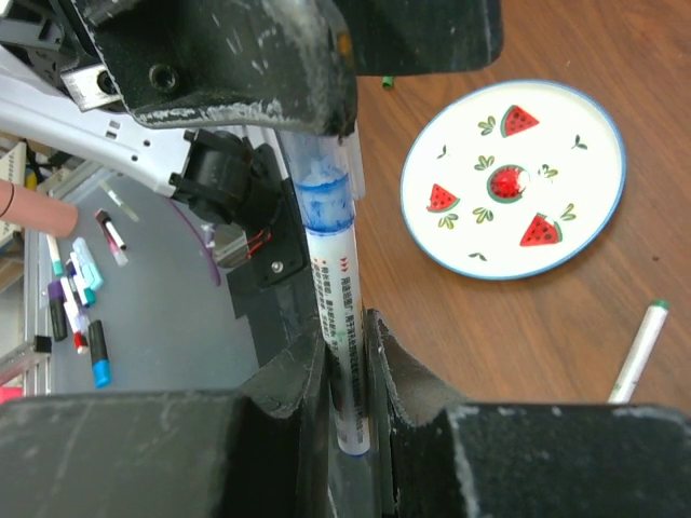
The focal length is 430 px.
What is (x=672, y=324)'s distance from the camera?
331 millimetres

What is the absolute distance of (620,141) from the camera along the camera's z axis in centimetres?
36.3

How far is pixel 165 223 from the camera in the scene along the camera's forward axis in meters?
0.64

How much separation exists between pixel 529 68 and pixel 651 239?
0.710 feet

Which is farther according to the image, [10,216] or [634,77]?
[10,216]

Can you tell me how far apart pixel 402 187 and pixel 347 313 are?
1.194 feet

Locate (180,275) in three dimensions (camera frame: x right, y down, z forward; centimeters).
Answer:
(-24.5, 1.4, 60.0)

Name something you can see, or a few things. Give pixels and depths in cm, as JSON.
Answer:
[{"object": "white pen", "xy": [337, 325], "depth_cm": 10.5}]

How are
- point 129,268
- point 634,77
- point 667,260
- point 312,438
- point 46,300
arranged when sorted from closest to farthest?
point 312,438, point 667,260, point 634,77, point 129,268, point 46,300

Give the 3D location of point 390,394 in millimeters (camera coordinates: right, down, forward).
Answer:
(7, 24, 78)

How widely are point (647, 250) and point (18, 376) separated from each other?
92.4 cm

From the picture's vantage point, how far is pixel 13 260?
1.83 meters

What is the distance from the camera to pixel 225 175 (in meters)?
0.43

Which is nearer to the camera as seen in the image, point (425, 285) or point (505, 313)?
point (505, 313)

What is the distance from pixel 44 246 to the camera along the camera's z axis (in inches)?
30.91

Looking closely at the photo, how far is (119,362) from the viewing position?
0.61 m

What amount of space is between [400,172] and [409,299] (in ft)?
0.49

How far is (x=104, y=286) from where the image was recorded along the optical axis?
67.3cm
